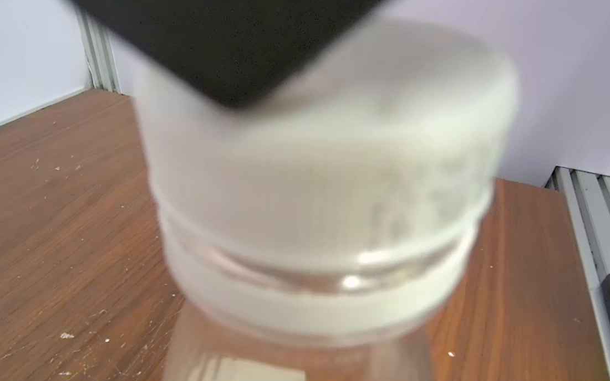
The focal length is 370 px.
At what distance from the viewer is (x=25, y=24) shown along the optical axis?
1.808ft

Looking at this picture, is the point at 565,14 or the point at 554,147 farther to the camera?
the point at 554,147

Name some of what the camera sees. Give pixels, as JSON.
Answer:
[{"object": "white cap", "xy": [318, 142]}]

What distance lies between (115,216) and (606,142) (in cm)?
55.3

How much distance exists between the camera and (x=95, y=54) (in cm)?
64.4

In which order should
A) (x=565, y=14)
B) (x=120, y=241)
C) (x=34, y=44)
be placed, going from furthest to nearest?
(x=34, y=44)
(x=565, y=14)
(x=120, y=241)

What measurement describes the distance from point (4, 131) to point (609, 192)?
76.2 cm

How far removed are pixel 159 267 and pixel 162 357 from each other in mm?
88

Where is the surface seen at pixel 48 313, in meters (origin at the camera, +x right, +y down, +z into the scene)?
(-0.191, 0.085, 0.252)

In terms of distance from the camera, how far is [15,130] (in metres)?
0.499

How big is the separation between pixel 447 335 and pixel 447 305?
0.030 m

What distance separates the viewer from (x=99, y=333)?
0.243m

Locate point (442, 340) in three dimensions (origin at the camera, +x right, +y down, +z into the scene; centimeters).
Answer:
(10.1, 10.5, 27.2)

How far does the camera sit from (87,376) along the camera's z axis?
21.5cm

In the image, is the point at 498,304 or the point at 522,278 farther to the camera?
the point at 522,278

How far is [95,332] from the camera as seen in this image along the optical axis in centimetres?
24.3

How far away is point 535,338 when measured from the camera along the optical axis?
0.929 feet

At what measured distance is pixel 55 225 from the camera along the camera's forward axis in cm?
33.7
